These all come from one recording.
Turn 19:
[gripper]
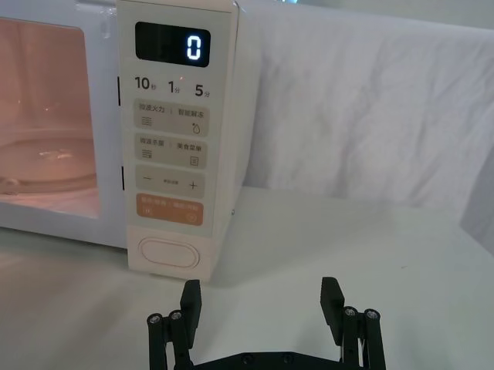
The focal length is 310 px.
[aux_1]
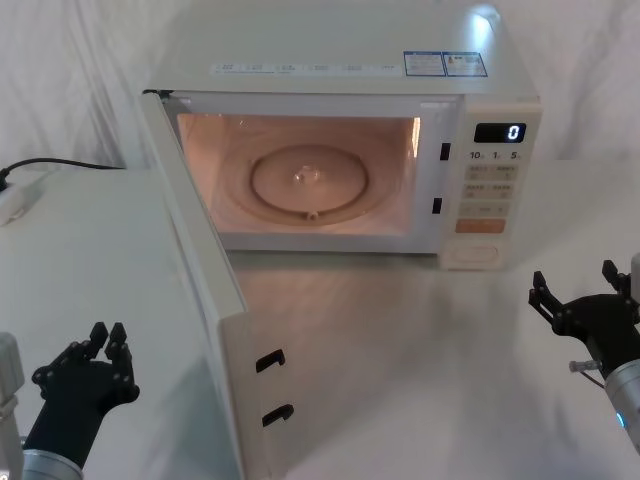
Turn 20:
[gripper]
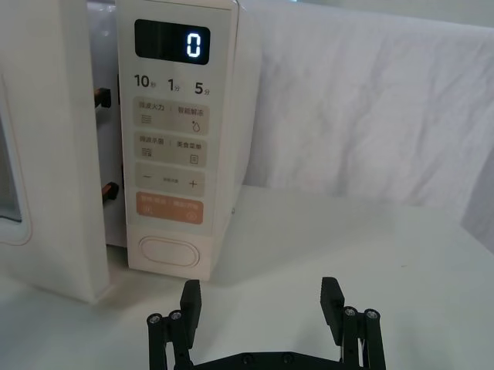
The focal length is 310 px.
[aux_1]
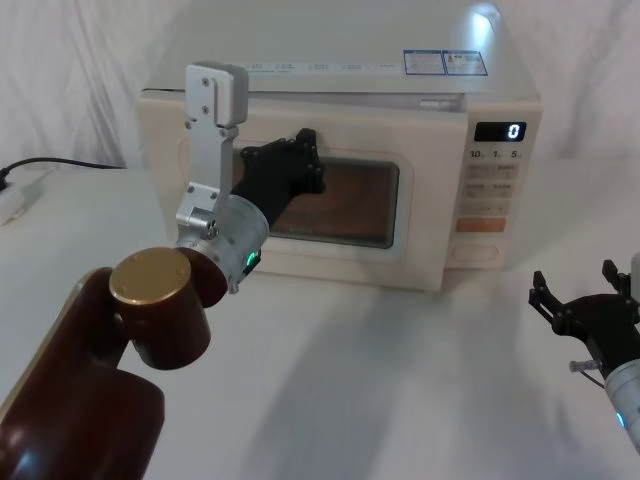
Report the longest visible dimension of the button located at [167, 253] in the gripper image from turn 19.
5.7cm.
